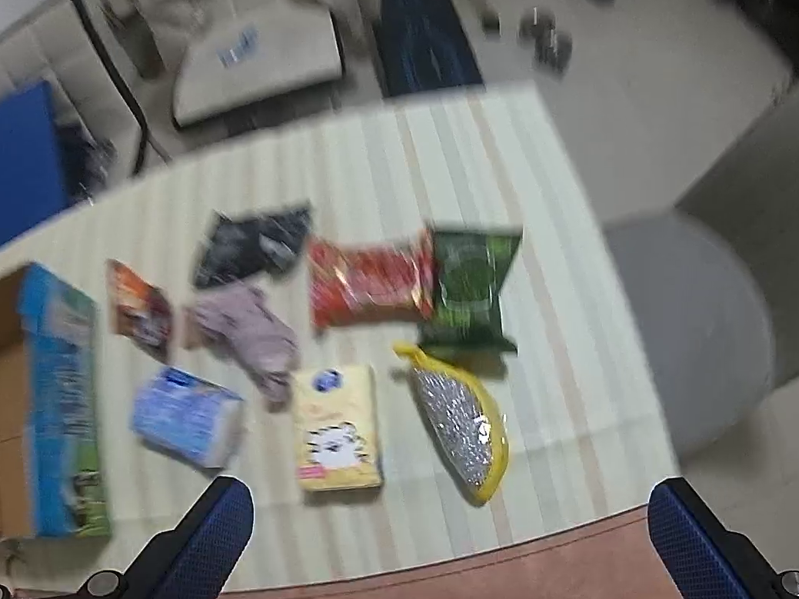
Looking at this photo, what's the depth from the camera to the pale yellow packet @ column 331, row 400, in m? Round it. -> 0.34
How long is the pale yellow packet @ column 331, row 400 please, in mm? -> 90
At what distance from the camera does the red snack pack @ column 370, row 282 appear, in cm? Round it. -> 38
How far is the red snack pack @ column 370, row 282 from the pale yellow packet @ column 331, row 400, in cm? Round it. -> 10
